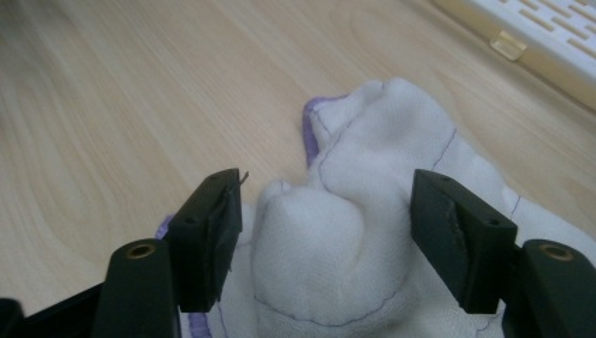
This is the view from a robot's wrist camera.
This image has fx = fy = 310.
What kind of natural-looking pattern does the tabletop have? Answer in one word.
Woodgrain
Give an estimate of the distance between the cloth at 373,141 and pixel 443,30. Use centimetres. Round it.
13
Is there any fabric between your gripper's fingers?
Yes, there is a bunched-up cloth between them.
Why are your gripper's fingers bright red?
They aren't red; your gripper's fingers are black.
